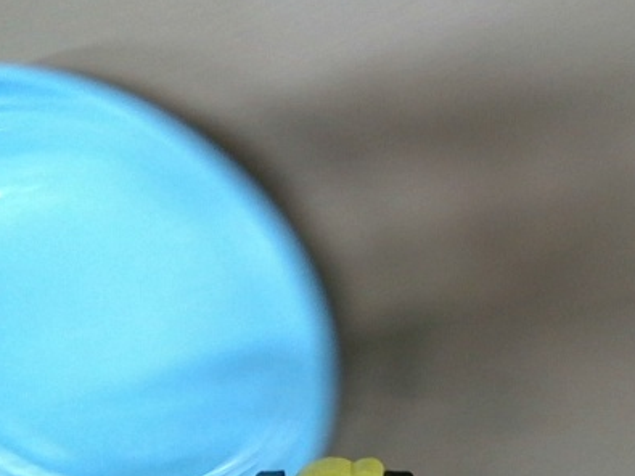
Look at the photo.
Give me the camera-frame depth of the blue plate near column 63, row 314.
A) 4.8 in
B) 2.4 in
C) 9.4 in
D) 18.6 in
C) 9.4 in
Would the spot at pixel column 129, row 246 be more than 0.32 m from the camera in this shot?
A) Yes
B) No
B) No
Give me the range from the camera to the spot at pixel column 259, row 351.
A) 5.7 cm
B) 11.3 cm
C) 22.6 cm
C) 22.6 cm
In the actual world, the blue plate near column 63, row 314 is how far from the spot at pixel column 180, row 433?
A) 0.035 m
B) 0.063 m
B) 0.063 m
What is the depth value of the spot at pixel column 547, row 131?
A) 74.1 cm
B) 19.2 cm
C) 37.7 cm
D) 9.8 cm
B) 19.2 cm
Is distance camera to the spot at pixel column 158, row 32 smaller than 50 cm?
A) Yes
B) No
A) Yes
